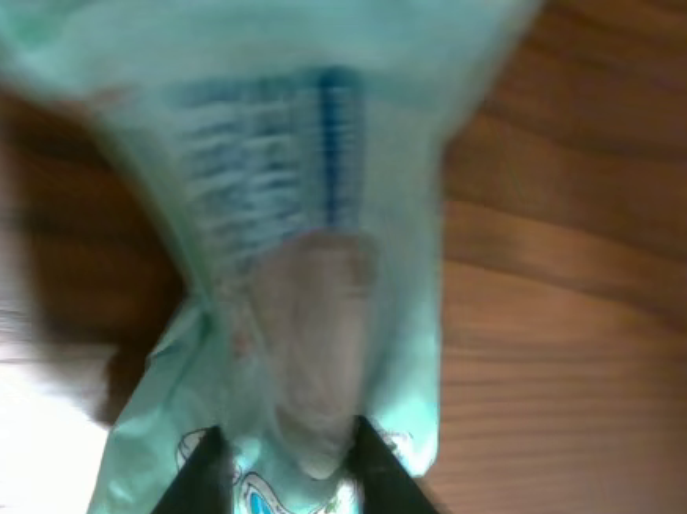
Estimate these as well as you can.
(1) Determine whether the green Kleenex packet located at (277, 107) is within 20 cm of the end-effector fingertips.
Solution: Yep
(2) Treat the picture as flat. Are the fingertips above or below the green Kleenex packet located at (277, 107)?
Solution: Below
